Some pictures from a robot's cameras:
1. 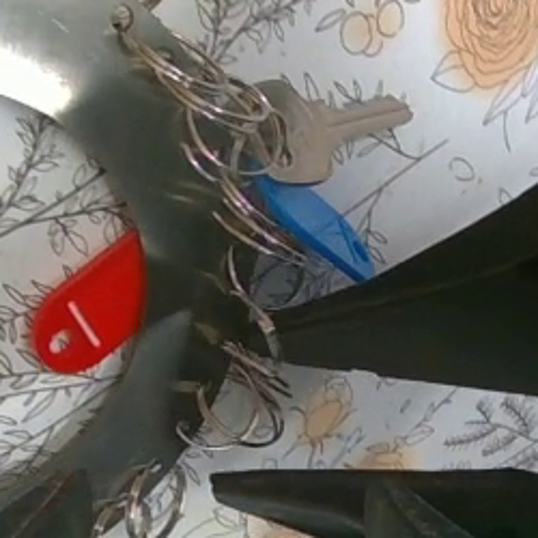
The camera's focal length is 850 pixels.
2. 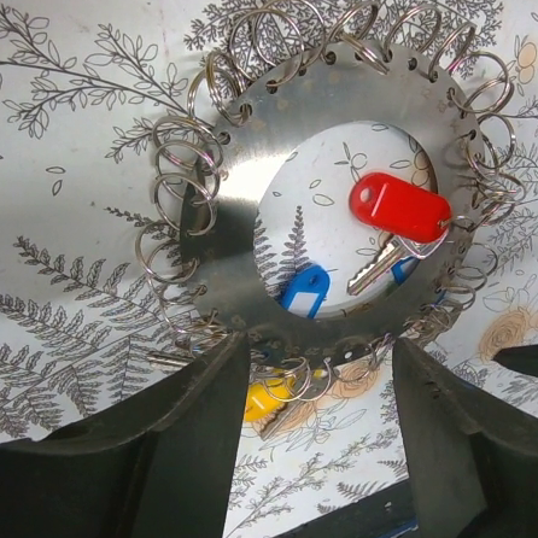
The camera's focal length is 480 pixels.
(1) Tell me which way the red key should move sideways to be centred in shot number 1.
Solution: right
